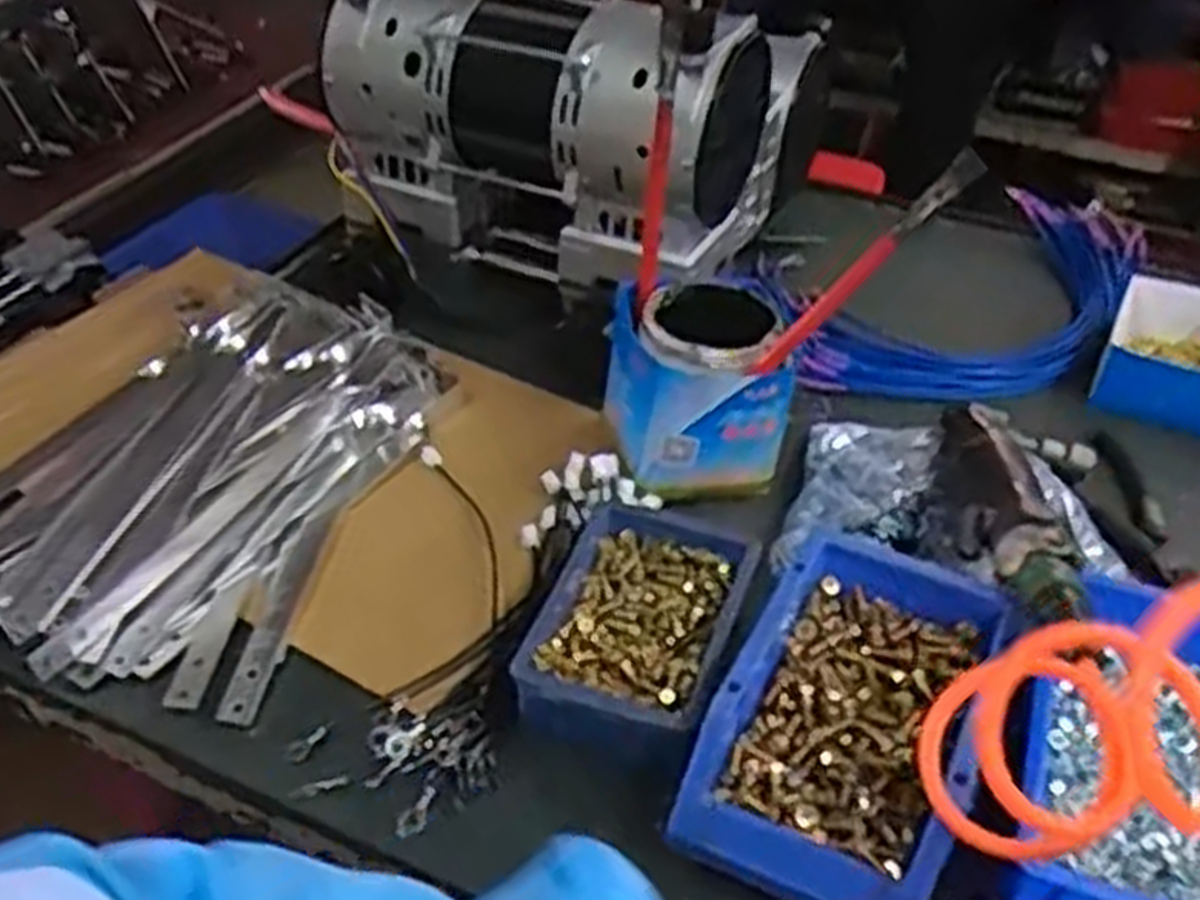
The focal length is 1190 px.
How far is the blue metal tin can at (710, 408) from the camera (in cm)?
73.8
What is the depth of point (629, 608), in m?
0.603
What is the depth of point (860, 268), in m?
0.626
